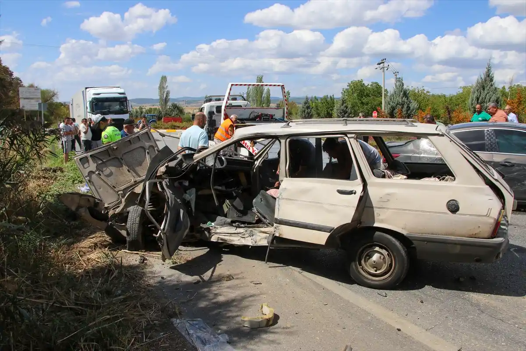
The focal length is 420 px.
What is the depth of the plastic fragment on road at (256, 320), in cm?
363.7
